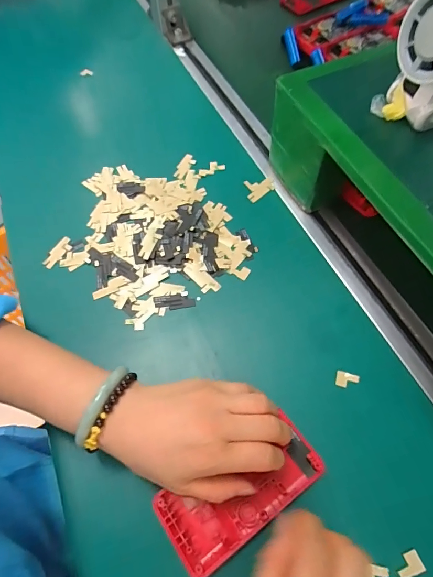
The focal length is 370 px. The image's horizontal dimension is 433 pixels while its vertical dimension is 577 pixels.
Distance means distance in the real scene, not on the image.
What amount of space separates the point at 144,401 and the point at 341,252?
0.245 meters

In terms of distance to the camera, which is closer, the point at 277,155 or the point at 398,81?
the point at 398,81

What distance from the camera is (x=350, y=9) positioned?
1.800 ft

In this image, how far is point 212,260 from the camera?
0.387m

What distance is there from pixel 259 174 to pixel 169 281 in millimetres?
174

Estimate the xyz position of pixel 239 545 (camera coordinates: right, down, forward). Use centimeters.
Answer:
(1.6, 18.2, 26.4)

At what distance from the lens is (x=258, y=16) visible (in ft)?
2.076

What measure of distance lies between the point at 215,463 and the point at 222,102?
18.06 inches

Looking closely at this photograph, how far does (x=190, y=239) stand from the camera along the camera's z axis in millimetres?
401

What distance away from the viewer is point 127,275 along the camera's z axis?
38.2 cm

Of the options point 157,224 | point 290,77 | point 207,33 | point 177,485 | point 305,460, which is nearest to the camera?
point 177,485

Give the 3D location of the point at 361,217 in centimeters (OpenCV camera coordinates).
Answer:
(15.7, -7.7, 41.0)

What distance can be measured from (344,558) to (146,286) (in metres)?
0.267

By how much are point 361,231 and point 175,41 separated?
1.398ft

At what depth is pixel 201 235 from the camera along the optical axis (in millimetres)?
404

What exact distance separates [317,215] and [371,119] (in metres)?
0.108

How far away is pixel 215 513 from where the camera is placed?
27.7 cm

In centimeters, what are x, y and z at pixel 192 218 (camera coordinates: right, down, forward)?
(-2.7, -7.8, 41.3)

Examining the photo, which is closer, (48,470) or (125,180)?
(48,470)

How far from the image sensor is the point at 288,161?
1.397 ft

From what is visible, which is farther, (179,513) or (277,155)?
(277,155)

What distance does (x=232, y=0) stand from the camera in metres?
0.633

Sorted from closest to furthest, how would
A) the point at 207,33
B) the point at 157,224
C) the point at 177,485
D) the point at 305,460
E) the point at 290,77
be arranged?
the point at 177,485 → the point at 305,460 → the point at 290,77 → the point at 157,224 → the point at 207,33
